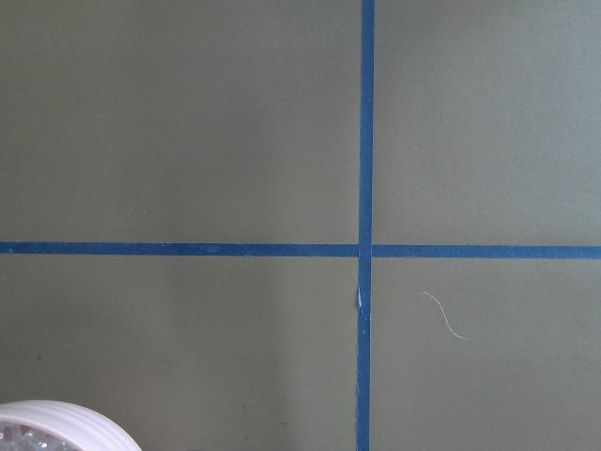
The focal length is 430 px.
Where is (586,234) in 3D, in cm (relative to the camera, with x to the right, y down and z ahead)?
(21.8, 0.8, 33.1)

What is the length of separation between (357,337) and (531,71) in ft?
0.802

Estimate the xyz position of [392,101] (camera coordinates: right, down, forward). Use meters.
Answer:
(0.070, -0.096, 0.337)

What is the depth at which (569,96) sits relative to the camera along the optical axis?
13.01 inches

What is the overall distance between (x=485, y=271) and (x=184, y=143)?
10.05 inches

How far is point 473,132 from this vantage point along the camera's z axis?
33.4 cm

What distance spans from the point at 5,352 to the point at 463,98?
0.420 metres

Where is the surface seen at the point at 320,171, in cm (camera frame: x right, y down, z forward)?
(1.5, -4.1, 34.0)

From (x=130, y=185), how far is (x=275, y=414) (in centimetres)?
21.6

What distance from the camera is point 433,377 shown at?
0.338 m

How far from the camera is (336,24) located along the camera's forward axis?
33.8 centimetres

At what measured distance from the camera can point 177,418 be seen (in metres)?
0.348

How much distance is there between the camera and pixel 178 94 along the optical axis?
13.57 inches

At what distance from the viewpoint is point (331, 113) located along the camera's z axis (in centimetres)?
33.9

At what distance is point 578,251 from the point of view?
0.332 metres

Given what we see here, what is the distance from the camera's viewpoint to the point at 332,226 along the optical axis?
34.0 cm

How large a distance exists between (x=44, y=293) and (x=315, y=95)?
0.887 feet

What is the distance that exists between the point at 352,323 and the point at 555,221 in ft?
0.571
